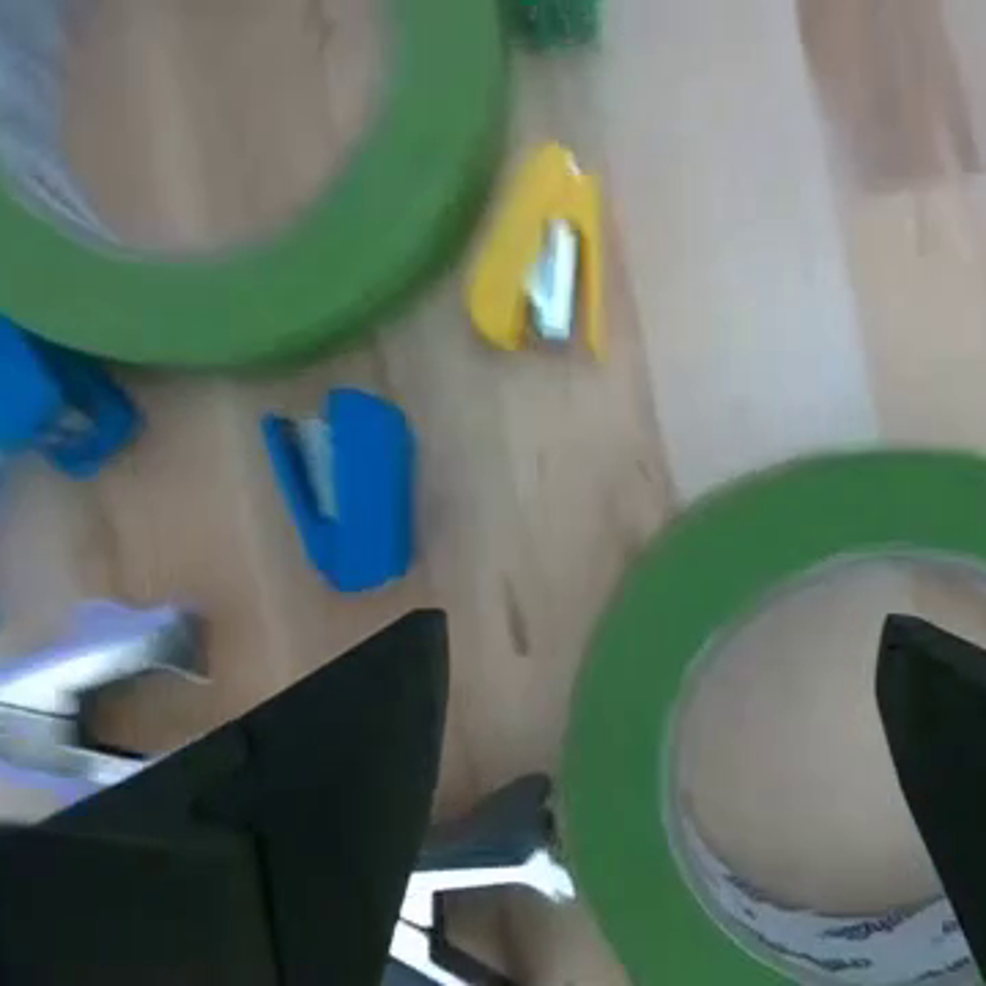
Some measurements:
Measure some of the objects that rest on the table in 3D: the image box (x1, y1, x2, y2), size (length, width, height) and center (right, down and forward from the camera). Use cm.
- yellow mini stapler: [468, 142, 605, 359], [3.7, 2.3, 1.7], [0.9, -4.6, 17.5] cm

